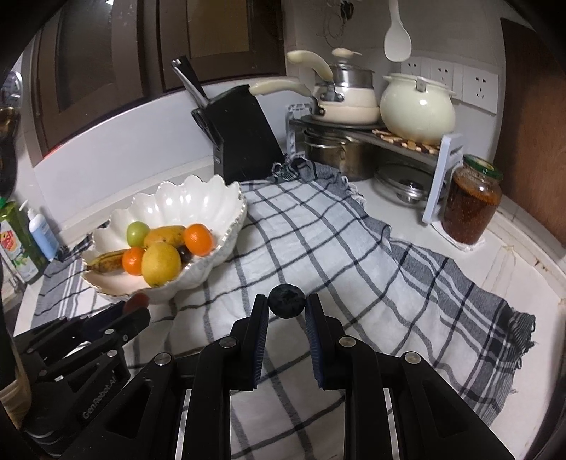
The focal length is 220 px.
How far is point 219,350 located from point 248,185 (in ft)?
1.362

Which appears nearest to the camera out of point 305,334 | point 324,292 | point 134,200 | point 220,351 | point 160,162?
point 220,351

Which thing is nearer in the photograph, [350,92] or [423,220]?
[423,220]

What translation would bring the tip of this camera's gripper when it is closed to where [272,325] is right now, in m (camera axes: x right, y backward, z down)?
(-0.015, -0.098, 0.053)

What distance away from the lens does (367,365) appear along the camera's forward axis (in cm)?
6.1

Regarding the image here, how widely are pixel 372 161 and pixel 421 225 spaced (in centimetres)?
20.2

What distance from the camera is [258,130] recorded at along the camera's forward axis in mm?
425

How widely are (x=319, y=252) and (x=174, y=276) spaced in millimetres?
200

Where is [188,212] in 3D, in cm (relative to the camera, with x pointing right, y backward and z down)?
(-18.5, -38.3, -5.9)

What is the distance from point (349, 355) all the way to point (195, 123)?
0.561 m

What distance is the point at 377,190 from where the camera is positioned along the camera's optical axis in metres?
0.453

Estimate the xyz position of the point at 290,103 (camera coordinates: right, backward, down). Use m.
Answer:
(0.012, -0.477, -0.359)

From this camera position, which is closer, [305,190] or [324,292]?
[324,292]

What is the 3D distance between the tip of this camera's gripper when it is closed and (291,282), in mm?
144

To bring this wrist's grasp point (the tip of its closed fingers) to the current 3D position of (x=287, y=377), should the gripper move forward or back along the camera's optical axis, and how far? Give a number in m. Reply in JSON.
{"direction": "forward", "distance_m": 0.051}

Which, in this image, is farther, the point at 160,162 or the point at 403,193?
the point at 160,162

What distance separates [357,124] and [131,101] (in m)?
0.531

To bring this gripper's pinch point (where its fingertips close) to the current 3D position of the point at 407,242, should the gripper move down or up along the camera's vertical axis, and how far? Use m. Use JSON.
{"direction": "up", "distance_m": 0.037}

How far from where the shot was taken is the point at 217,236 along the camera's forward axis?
33.7 centimetres

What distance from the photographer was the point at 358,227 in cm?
32.8

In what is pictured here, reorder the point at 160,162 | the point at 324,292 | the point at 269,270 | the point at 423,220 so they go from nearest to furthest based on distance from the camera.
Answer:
the point at 324,292 → the point at 269,270 → the point at 423,220 → the point at 160,162

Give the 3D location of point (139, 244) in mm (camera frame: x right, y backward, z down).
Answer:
(-247, -307, 2)

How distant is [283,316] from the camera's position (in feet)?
0.387

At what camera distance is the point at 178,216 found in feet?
1.256

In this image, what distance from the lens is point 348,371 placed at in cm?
6.3

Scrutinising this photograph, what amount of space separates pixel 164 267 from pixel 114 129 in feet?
1.330

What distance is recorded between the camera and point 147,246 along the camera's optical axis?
0.292 m
